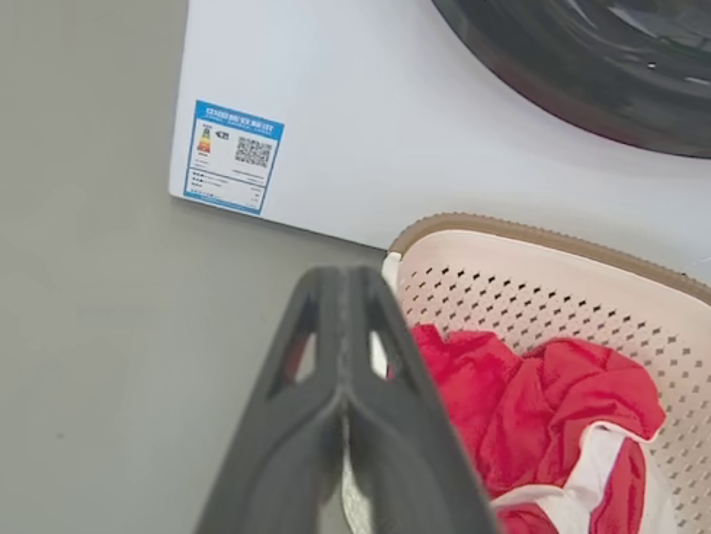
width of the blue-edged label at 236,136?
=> 7.7 cm
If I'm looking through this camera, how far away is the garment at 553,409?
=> 56.4 cm
